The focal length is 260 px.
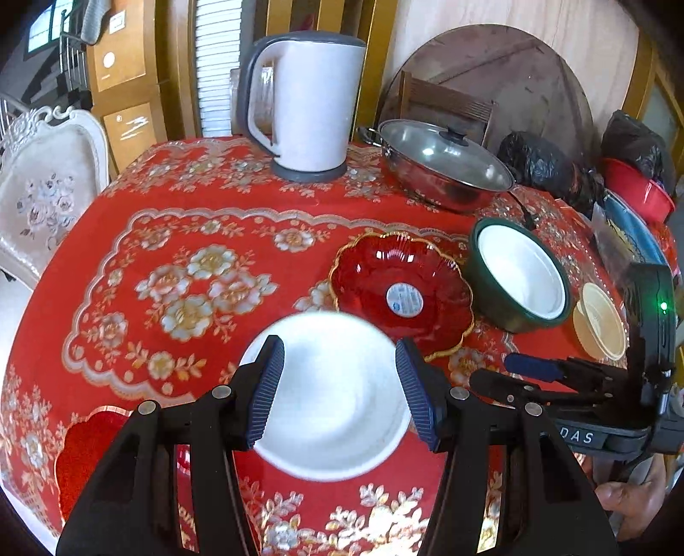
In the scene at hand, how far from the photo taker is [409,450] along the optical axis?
191 millimetres

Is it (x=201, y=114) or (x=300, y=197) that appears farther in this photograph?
(x=201, y=114)

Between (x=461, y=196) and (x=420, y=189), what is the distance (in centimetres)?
6.8

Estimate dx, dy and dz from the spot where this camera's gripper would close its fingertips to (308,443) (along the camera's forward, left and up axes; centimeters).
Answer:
(4.1, 2.3, -8.9)

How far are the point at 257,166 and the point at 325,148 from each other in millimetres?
137

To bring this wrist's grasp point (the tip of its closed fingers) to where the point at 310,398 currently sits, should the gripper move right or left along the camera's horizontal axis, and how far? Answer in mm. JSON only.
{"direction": "left", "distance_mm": 24}

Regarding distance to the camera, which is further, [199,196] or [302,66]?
[199,196]

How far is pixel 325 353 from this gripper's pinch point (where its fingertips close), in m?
0.097

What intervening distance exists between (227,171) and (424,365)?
18.01 inches

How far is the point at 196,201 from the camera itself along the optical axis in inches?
14.01

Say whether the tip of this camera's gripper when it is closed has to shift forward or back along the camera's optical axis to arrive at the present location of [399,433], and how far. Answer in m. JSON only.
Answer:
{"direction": "forward", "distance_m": 0.030}

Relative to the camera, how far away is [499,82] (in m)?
0.690

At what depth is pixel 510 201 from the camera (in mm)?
497

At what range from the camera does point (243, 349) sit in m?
0.231

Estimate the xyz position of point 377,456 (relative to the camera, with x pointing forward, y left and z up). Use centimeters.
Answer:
(14.9, -2.6, -12.0)

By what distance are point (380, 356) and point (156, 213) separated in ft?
1.254

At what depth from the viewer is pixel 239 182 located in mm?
394

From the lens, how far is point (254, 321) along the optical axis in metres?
0.251

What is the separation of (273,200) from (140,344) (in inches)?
10.50

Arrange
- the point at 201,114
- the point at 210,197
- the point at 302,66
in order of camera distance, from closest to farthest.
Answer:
the point at 302,66 < the point at 210,197 < the point at 201,114

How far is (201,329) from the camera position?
23.6 centimetres

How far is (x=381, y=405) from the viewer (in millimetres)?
195

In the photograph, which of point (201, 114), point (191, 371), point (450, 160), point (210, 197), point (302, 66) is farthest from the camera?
point (201, 114)

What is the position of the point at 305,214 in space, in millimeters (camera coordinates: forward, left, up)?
(358, 47, 92)

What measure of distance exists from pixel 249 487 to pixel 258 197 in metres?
0.366

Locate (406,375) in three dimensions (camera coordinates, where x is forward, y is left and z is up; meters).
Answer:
(0.100, -0.028, -0.039)

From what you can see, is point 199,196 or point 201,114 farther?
point 201,114
